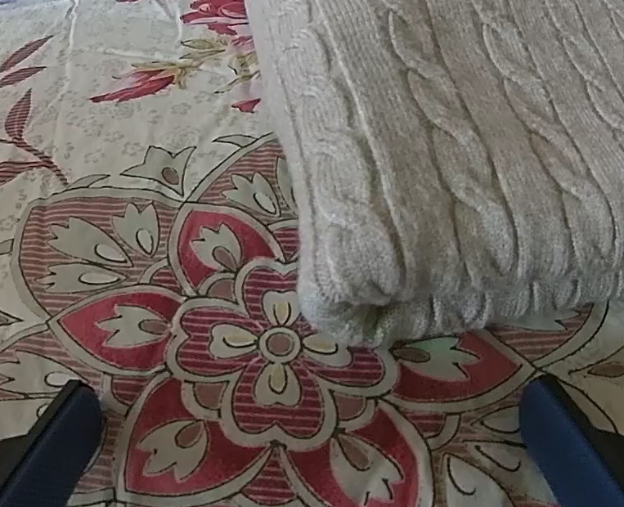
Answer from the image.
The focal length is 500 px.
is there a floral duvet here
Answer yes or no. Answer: Yes.
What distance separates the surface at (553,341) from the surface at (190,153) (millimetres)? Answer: The estimated distance from the surface at (190,153) to the surface at (553,341) is 126mm.
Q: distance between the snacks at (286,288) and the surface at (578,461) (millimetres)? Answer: No snacks in view, so I can't say.
